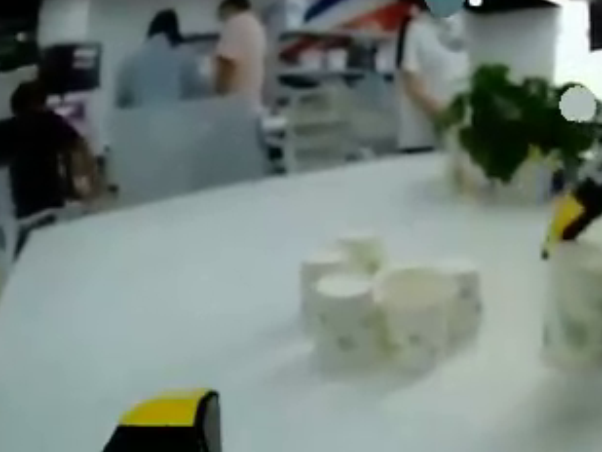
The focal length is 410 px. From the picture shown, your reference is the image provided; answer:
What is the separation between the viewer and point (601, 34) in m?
1.719

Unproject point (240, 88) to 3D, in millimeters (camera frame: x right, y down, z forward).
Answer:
(-408, -813, 2435)

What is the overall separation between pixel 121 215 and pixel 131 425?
3.475 ft

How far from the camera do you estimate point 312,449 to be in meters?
0.305

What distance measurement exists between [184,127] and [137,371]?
2.925 ft

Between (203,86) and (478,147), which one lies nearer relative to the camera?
(478,147)

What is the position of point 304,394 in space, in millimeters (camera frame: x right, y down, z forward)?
(-4, 156, 370)

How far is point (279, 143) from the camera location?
267.5 cm

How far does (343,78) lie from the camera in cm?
514.8

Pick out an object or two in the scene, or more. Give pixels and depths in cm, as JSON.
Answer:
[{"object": "cup", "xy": [587, 310], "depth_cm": 20.4}, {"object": "potted plant", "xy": [511, 119], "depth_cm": 72.0}, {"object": "white table", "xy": [269, 423], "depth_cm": 33.9}]

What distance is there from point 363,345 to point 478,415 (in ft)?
0.413

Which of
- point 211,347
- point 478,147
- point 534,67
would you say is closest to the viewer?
point 211,347

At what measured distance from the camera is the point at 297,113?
8.662ft

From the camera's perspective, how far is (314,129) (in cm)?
267.1

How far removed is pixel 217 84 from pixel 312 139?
727 millimetres

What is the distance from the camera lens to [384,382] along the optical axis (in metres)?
0.369

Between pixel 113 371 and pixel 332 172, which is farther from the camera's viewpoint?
pixel 332 172

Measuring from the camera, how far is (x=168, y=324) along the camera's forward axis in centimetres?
51.6
